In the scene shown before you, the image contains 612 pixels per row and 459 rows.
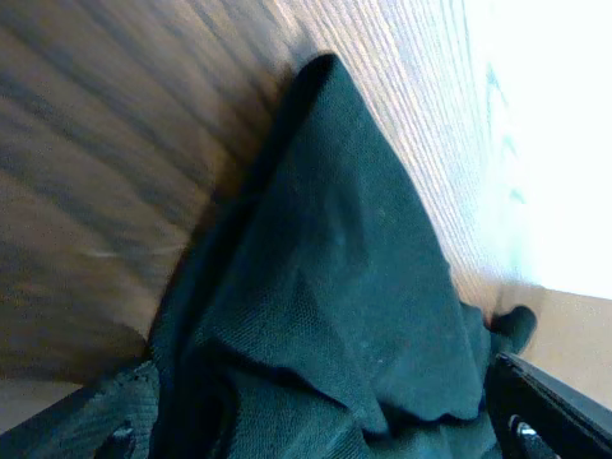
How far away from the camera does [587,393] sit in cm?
90.4

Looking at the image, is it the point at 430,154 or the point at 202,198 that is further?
the point at 430,154

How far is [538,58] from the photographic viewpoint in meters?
0.414

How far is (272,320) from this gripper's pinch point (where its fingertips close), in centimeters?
2.5

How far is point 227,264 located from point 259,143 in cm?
3.7

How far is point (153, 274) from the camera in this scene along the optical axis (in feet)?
0.323

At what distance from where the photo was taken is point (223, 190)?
0.370 ft

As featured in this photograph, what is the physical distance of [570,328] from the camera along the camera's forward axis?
0.967 meters

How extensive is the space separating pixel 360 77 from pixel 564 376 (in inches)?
41.24

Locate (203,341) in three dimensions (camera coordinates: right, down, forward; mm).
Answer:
(-25, 28, 104)

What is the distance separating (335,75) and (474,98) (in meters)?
0.223

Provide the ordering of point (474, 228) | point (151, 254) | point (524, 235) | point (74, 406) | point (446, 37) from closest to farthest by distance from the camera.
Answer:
point (74, 406) < point (151, 254) < point (446, 37) < point (474, 228) < point (524, 235)

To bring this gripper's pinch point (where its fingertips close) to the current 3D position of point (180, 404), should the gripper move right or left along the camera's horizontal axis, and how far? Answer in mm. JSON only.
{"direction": "left", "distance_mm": 33}

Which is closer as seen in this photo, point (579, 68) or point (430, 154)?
point (430, 154)

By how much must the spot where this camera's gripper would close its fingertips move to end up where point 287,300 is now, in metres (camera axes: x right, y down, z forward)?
(-0.008, -0.014, 0.023)

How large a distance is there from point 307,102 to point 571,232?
30.36 inches

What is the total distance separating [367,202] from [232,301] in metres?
0.056

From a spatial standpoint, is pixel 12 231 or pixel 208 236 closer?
pixel 12 231

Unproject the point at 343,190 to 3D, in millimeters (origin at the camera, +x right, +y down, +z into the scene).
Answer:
(12, -12, 127)

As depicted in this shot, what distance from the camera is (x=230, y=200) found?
115mm

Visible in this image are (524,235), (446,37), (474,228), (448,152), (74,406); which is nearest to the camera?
(74,406)

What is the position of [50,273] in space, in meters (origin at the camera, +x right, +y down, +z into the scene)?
(-0.048, 0.008, 0.080)

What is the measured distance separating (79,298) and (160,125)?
0.134ft

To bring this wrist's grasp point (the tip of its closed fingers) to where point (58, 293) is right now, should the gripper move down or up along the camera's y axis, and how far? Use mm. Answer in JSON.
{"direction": "up", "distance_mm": 21}

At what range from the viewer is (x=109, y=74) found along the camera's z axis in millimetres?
84

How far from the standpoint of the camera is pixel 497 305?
0.494m

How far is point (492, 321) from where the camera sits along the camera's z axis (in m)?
0.472
